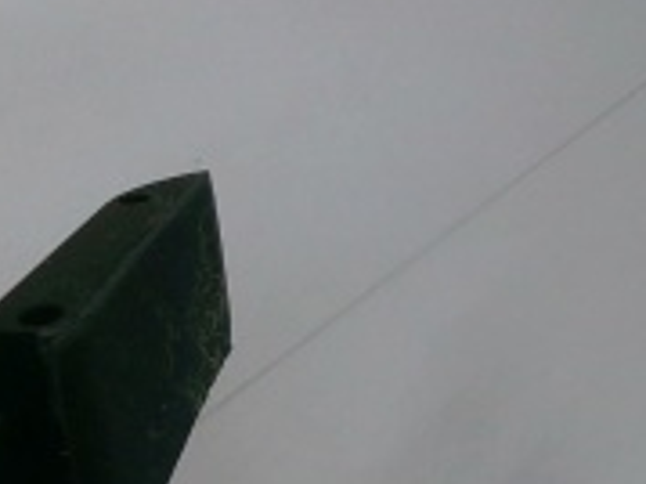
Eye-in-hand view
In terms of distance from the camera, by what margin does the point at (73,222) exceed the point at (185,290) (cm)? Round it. 14 centimetres
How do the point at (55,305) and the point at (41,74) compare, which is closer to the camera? The point at (55,305)
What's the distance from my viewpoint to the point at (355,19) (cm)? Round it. 32 centimetres
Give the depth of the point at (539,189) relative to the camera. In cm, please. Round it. 25 centimetres
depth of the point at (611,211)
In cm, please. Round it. 24 centimetres
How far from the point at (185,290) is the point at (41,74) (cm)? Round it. 22 centimetres
